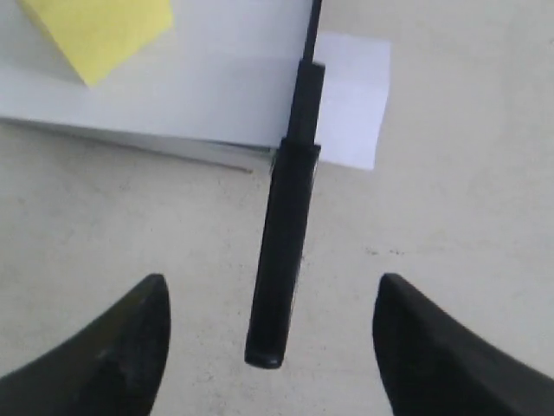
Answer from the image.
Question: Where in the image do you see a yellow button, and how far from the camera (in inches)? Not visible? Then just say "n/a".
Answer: n/a

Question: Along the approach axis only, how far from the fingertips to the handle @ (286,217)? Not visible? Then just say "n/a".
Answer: Around 2.9 in to go.

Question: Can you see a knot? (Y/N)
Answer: N.

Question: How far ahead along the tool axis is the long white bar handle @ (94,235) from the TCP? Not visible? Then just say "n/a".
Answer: n/a

